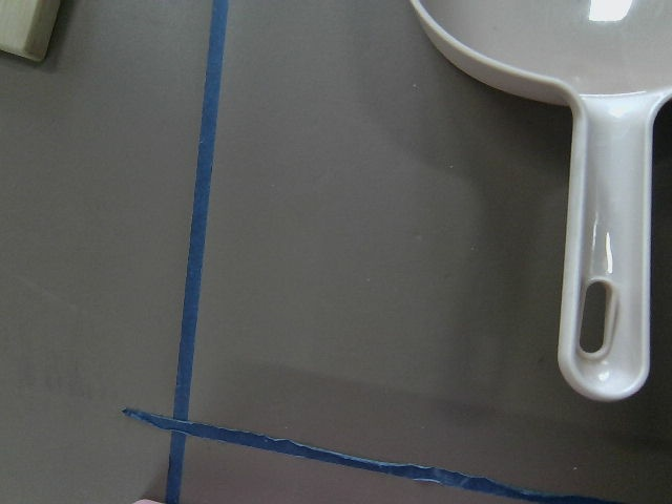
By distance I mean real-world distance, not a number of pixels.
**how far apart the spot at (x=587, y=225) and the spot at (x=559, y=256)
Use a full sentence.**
The 3D distance between the spot at (x=587, y=225) and the spot at (x=559, y=256) comes to 7.0 cm.

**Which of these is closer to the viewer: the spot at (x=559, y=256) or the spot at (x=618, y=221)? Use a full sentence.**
From the camera's viewpoint, the closer of the spot at (x=559, y=256) and the spot at (x=618, y=221) is the spot at (x=618, y=221).

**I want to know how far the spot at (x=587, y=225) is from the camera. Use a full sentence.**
Relative to the camera, the spot at (x=587, y=225) sits at a depth of 20.6 cm.

